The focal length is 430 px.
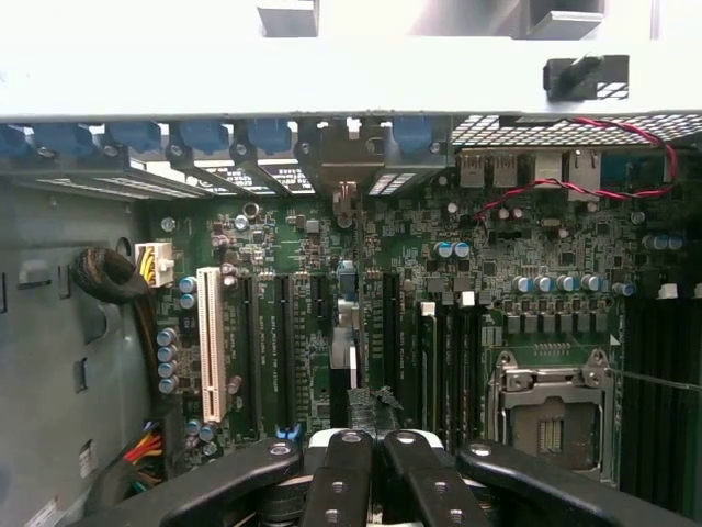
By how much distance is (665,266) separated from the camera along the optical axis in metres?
0.25

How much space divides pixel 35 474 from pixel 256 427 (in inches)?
4.32

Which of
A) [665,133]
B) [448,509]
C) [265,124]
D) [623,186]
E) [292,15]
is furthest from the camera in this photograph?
[623,186]

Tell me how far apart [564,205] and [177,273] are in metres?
0.23

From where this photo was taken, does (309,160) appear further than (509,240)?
No

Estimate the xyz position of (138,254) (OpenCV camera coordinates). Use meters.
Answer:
(-0.108, -0.007, 0.220)

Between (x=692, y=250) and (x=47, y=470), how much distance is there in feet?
1.12

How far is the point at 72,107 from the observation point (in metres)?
0.09

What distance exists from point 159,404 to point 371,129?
0.668ft

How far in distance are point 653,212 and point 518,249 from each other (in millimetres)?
83

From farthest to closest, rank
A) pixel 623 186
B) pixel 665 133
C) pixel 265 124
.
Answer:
1. pixel 623 186
2. pixel 665 133
3. pixel 265 124

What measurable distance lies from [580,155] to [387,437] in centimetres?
17.9

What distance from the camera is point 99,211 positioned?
20.5 cm

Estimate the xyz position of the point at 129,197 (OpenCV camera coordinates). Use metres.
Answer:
(-0.112, -0.036, 0.218)

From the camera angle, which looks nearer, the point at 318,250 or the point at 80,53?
the point at 80,53

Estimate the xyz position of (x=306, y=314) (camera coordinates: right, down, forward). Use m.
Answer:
(-0.025, 0.027, 0.250)

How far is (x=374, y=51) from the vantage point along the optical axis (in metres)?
0.09

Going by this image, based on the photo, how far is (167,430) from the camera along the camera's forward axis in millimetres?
231

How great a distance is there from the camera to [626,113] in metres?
0.10

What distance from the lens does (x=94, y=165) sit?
136mm

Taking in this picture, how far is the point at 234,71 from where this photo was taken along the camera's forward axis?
94mm

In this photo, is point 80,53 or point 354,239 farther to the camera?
point 354,239

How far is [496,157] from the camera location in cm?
22.7
